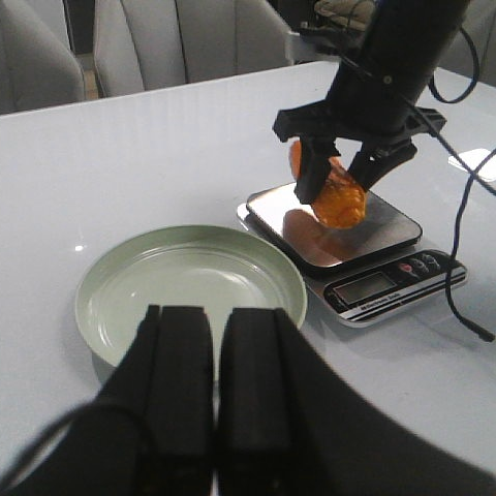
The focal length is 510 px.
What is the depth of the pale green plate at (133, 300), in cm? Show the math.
Actual size: about 19.4 cm
Edge pixels: (74, 306), (305, 297)
Size in pixels = sqrt((305 - 74)^2 + (306 - 297)^2) = 231 px
Depth = focal length * actual size / size in pixels = 510 * 19.4 / 231 = 42.8 cm
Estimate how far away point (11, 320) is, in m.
0.446
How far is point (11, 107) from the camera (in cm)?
104.7
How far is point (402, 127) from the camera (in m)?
0.417
